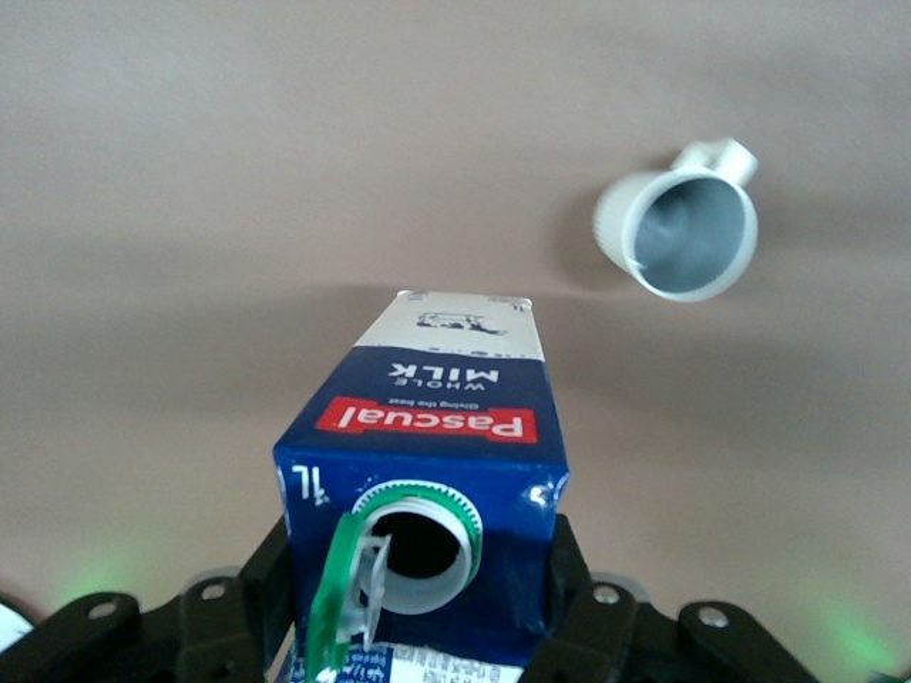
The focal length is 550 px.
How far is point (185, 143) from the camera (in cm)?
42.0
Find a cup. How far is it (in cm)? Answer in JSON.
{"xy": [678, 226], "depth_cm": 42.9}
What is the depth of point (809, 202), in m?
0.43
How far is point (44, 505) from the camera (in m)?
0.52
